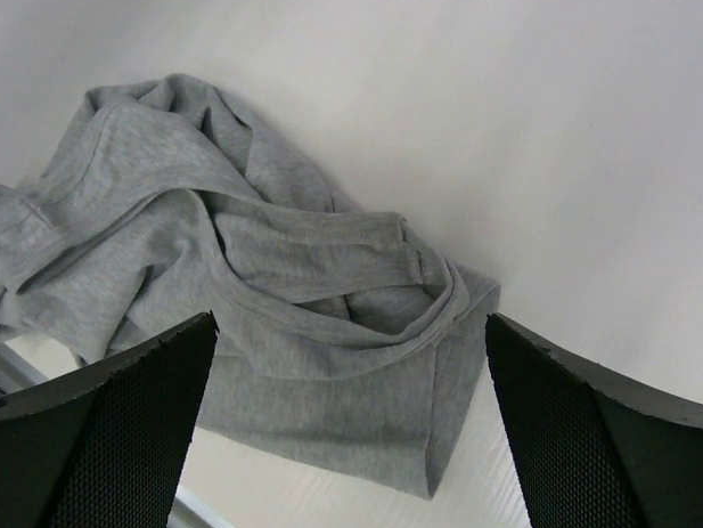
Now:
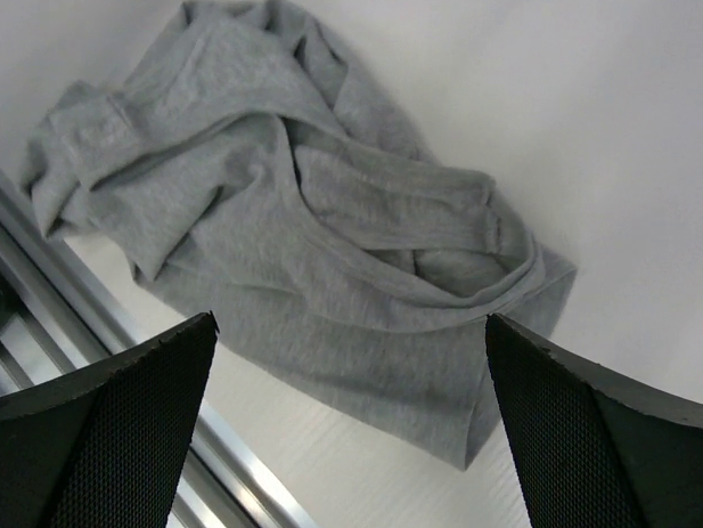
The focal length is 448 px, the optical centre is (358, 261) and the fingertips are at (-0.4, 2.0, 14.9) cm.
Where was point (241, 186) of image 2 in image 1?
[169, 263]
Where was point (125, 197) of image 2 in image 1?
[56, 294]
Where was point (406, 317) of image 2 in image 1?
[345, 363]
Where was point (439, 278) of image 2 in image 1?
[372, 318]
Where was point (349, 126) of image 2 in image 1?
[261, 188]
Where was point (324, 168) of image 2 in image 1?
[244, 233]
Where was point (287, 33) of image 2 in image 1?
[193, 106]
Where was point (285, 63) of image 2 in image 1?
[191, 138]
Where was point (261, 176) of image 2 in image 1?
[187, 249]
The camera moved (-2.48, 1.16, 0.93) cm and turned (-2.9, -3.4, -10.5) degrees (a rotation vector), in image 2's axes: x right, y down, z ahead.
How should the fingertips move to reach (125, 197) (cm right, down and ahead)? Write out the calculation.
In image 1: (56, 294)
Lens distortion: small, but the shift is too small to rely on once the turn is undone
Depth by eye ≈ 25.7 cm
Right of the camera = (x - centre x) × depth / focal length = (125 - 358) × 25.7 / 448 = -13.4 cm
Down from the camera = (y - centre y) × depth / focal length = (197 - 261) × 25.7 / 448 = -3.7 cm
Offset = (right, down, depth) - fingertips = (-13.4, -3.7, 25.7) - (-0.4, 2.0, 14.9) = (-13.0, -5.7, 10.8) cm
Between the fingers? no
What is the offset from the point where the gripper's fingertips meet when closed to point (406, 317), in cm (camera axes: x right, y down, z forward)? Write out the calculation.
In image 1: (345, 363)
Lens distortion: small
Corrected for the turn = (345, 363) rotated by (2.9, 3.4, 10.5) degrees = (355, 338)
Shift in x = 355 - 406 = -51 px
Pixels from centre = 355 - 358 = -3 px
Depth = (focal length × move right - pixels from centre × move ahead) / shift = (448 × (-2.48) - (-3) × 0.93) / (-51) = (-1111.04 - (-2.79)) / (-51) = -1108.25 / (-51) = 21.7 cm
Right of the camera = (x - centre x) × depth / focal length = (406 - 358) × 21.7 / 448 = 2.3 cm
Down from the camera = (y - centre y) × depth / focal length = (317 - 261) × 21.7 / 448 = 2.7 cm
Offset = (right, down, depth) - fingertips = (2.3, 2.7, 21.7) - (-0.4, 2.0, 14.9) = (2.7, 0.7, 6.8) cm
Between the fingers? no
